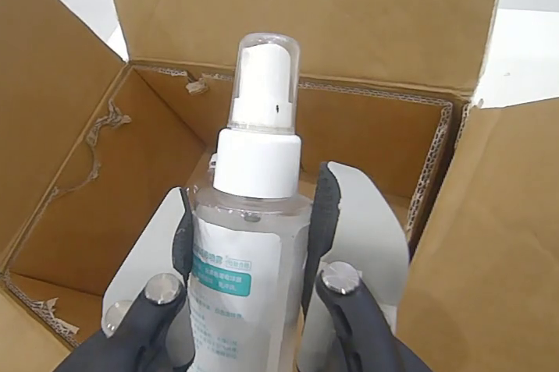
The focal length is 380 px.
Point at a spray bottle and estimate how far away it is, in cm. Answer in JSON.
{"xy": [250, 221], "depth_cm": 10.3}
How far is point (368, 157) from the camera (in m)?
0.312
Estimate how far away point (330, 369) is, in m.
0.082
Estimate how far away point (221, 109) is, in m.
0.357
